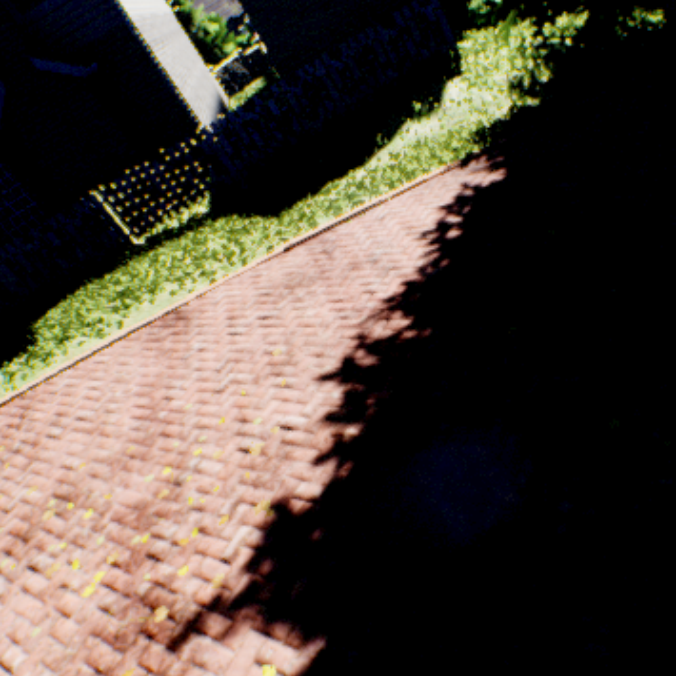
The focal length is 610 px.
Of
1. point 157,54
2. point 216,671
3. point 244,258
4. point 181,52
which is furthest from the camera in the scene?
point 181,52

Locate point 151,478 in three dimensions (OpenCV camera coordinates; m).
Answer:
(-1.80, 1.39, 6.22)

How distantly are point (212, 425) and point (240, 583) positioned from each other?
2.22m

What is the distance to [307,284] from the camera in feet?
27.1

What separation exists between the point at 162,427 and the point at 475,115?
826 centimetres

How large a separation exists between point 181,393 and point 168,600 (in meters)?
3.01

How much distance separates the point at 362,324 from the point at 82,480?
343cm

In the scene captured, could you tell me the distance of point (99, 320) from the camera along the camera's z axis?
1079 cm

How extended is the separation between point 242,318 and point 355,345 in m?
2.33

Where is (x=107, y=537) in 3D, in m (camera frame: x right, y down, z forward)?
(-2.06, 1.82, 5.80)

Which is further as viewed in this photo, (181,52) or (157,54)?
(181,52)

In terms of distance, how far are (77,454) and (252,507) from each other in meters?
3.27

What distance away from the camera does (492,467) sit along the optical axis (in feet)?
14.0

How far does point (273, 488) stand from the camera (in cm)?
519

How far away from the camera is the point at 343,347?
6.54 metres

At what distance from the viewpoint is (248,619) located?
421 centimetres

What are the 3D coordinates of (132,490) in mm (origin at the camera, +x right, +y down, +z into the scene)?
(-1978, 1498, 6233)

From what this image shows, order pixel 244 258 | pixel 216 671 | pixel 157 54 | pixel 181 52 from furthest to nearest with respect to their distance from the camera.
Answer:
pixel 181 52 → pixel 157 54 → pixel 244 258 → pixel 216 671

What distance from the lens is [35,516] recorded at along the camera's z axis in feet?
22.1

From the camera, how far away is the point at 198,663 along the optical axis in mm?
4136

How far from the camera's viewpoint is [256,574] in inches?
178

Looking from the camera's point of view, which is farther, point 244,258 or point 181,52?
point 181,52
